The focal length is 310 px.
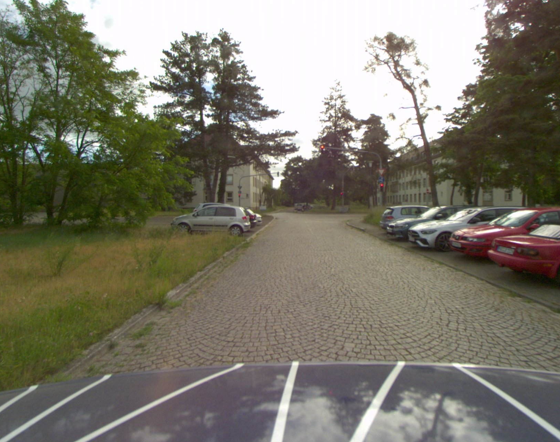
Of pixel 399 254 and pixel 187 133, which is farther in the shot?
pixel 187 133

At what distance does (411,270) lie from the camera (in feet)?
26.0

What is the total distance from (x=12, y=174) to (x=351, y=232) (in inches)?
653

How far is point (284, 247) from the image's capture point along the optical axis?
39.1 feet

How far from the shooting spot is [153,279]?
6.15m

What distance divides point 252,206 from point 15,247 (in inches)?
2166

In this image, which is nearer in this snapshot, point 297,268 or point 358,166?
point 297,268

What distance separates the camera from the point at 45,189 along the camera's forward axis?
47.6 ft

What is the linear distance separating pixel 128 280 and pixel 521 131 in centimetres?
1828

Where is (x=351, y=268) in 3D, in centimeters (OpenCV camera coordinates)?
(190, 121, 808)

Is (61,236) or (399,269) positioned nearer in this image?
(399,269)

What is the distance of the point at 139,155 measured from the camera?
12.7 metres

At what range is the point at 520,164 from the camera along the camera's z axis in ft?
46.3

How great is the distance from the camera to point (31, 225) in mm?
15066

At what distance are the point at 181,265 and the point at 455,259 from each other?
8.05m

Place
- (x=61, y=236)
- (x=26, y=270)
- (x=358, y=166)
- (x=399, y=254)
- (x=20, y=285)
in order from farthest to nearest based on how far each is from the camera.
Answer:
(x=358, y=166)
(x=61, y=236)
(x=399, y=254)
(x=26, y=270)
(x=20, y=285)

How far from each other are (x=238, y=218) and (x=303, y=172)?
2209 inches

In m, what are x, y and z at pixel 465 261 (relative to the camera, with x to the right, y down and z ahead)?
(5.62, 1.19, 9.15)

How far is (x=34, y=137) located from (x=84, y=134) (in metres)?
2.07

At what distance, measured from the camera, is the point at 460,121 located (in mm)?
37792

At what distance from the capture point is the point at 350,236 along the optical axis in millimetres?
15660

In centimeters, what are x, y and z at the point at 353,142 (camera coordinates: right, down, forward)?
(1307, -1370, 5309)

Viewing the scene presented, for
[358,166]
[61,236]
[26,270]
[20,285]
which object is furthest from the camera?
[358,166]
